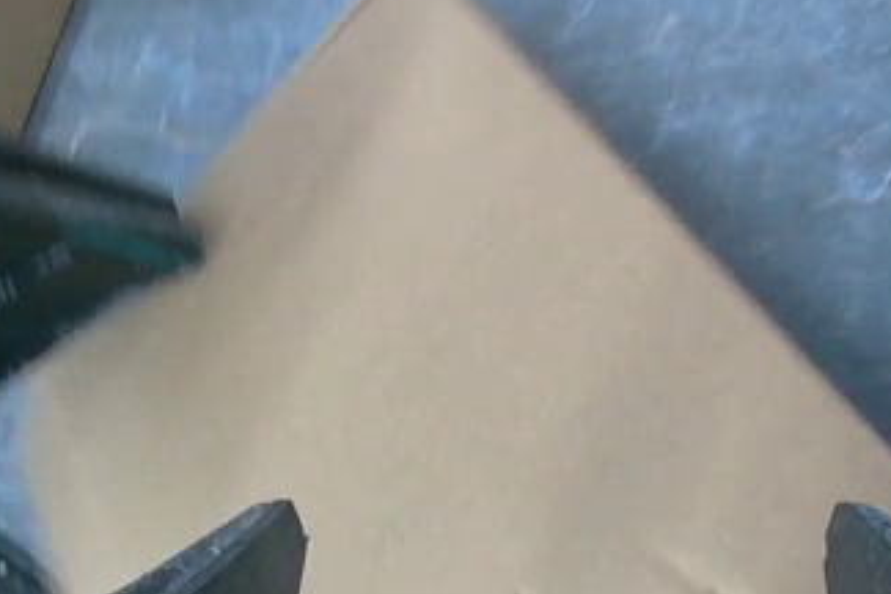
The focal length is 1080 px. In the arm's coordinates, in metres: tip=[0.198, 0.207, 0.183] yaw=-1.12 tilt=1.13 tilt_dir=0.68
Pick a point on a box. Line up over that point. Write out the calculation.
Box: pixel (565, 468)
Going straight down, the gripper lands at: (751, 556)
Offset right in the image ≈ -0.044 m
Offset up in the image ≈ 0.021 m
Image right, in the arm's axes = (cos(yaw), sin(yaw)) = (cos(-1.12), sin(-1.12)) = (0.436, -0.900)
Image up, in the arm's axes = (-sin(yaw), cos(yaw)) = (0.900, 0.436)
Move = offset right * image right + offset up * image up = -0.044 * (0.436, -0.900) + 0.021 * (0.900, 0.436) = (0.000, 0.049) m
Target = tip + move = (0.198, 0.207) + (0.000, 0.049) = (0.198, 0.256) m
Length of the move = sqrt(0.000^2 + 0.049^2) = 0.049 m
Lined up before moving (within 0.02 m)? 0.049 >= 0.02, so no
